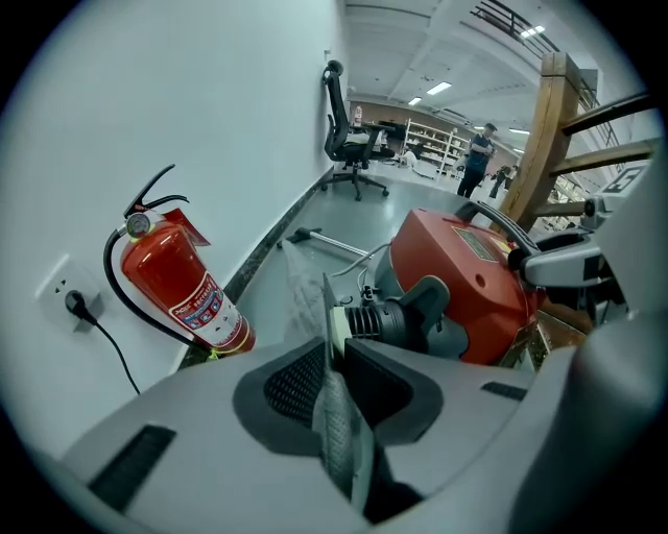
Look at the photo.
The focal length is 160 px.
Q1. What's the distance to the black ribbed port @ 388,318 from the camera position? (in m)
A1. 0.120 m

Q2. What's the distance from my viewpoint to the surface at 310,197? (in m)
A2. 1.287 m

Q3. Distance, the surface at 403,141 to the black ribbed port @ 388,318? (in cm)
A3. 628.0 cm

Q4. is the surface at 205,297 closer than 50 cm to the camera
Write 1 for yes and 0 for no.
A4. 1

